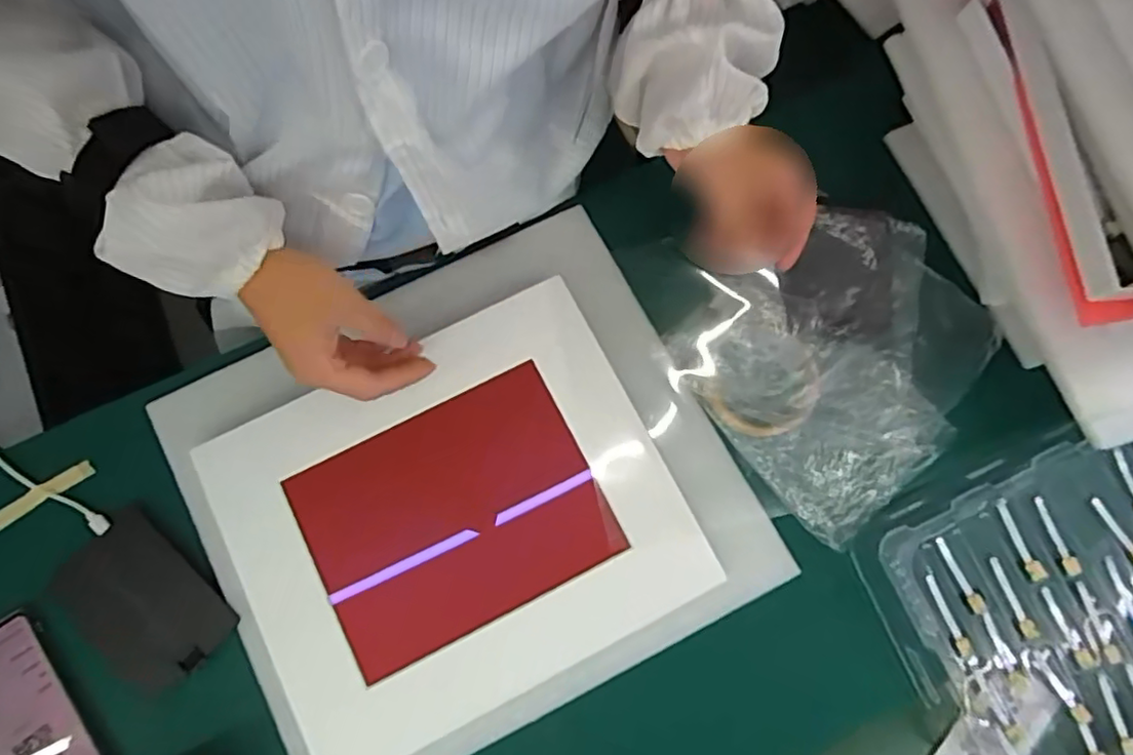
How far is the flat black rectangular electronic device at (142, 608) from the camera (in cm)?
45.0
